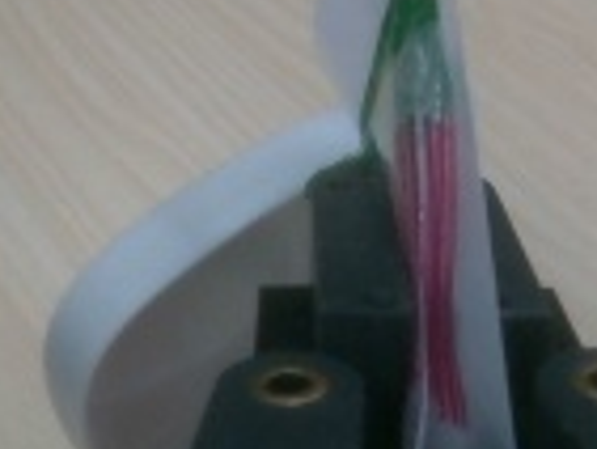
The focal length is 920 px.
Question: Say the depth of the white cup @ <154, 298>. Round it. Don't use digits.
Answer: Thirteen centimetres.

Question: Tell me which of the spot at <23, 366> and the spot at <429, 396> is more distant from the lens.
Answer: The spot at <23, 366>.

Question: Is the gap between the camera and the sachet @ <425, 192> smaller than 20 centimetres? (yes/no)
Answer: Yes.

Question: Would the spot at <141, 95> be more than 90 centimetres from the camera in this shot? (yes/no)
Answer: No.

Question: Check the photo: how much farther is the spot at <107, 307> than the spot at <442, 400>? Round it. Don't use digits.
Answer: Five centimetres.

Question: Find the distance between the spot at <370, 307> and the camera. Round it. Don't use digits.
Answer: Eight centimetres.

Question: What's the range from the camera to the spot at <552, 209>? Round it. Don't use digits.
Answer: Thirty-five centimetres.

